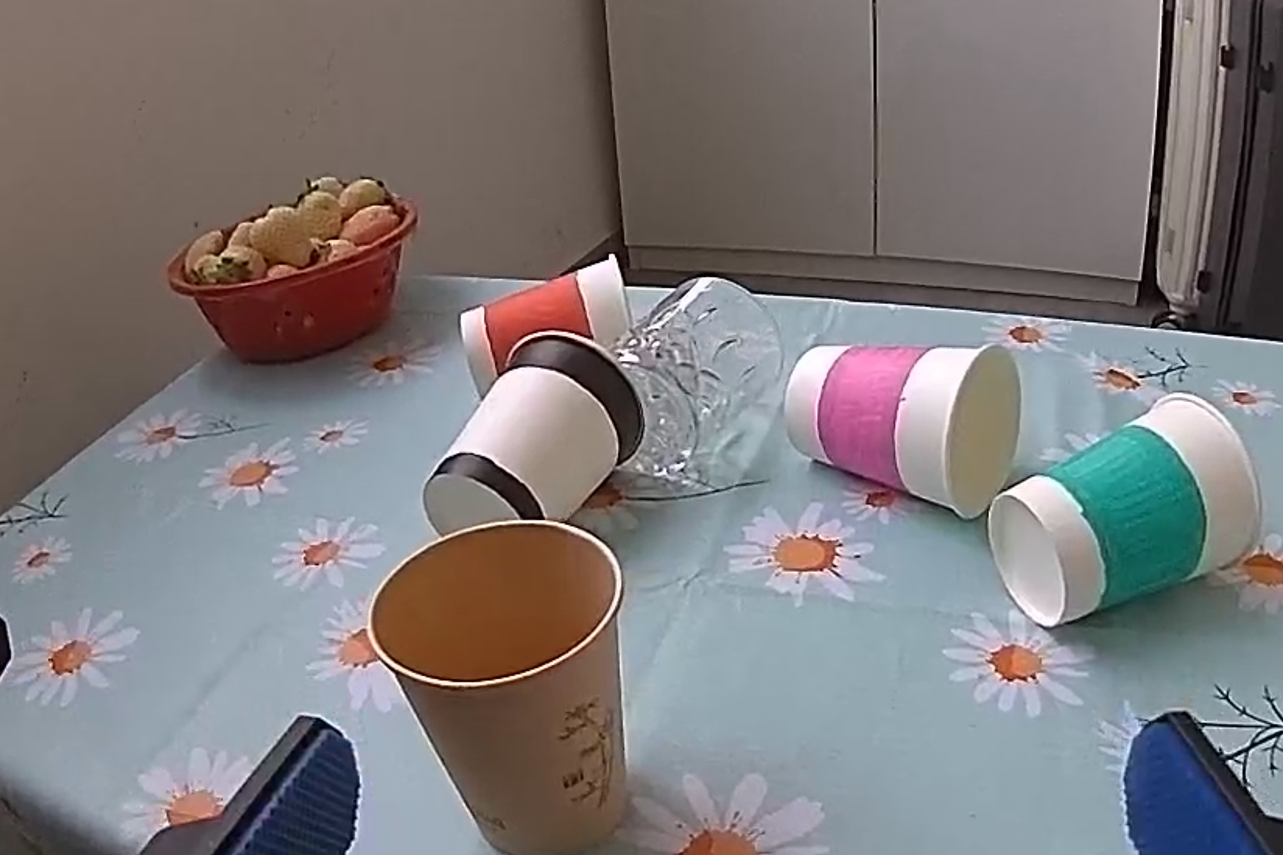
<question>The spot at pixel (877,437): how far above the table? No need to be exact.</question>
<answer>Its height is 4 centimetres.</answer>
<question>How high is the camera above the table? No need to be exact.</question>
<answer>It's 25 centimetres up.</answer>
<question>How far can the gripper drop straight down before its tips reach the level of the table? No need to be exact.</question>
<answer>The drop is 15 centimetres.</answer>
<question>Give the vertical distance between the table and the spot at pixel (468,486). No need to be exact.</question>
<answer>Its height is 5 centimetres.</answer>
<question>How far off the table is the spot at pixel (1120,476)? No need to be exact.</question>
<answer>It's 6 centimetres up.</answer>
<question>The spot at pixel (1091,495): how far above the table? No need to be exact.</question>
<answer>It's 6 centimetres up.</answer>
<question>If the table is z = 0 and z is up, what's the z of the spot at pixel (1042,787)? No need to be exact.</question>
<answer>It's 0 centimetres up.</answer>
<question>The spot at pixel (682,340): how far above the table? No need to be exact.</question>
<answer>It's 6 centimetres up.</answer>
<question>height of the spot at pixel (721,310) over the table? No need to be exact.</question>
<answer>Its height is 6 centimetres.</answer>
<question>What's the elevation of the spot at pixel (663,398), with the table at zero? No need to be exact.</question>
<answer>It's 4 centimetres up.</answer>
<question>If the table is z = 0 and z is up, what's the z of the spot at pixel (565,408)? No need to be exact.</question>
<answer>Its height is 6 centimetres.</answer>
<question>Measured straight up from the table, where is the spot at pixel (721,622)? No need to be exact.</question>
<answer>Its height is 0 centimetres.</answer>
